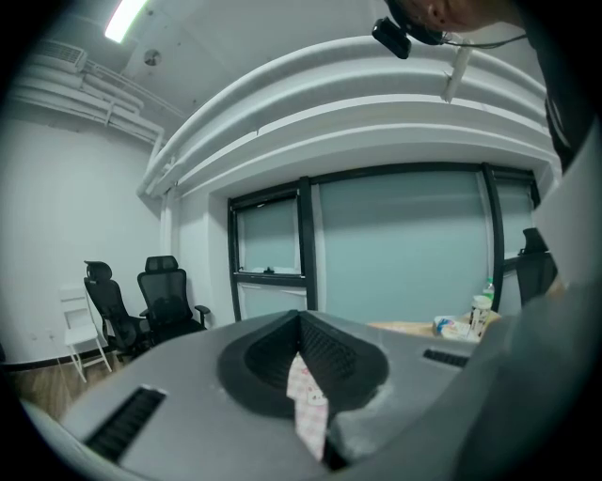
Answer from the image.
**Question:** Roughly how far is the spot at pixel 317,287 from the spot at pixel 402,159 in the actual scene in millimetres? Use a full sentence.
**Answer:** The distance separating the spot at pixel 317,287 and the spot at pixel 402,159 is roughly 1237 mm.

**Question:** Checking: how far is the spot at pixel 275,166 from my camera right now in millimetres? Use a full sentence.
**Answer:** Relative to the camera, the spot at pixel 275,166 sits at a depth of 958 mm.

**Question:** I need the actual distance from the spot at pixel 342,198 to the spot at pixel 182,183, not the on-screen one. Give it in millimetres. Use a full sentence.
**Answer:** The spot at pixel 342,198 and the spot at pixel 182,183 are 1763 mm apart.

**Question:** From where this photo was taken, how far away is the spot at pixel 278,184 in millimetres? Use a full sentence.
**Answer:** In this image, the depth of the spot at pixel 278,184 is roughly 1269 mm.

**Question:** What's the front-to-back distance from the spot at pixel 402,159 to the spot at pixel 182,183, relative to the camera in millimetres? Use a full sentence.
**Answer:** Compared with the spot at pixel 402,159, the spot at pixel 182,183 is farther from the lens by 433 mm.

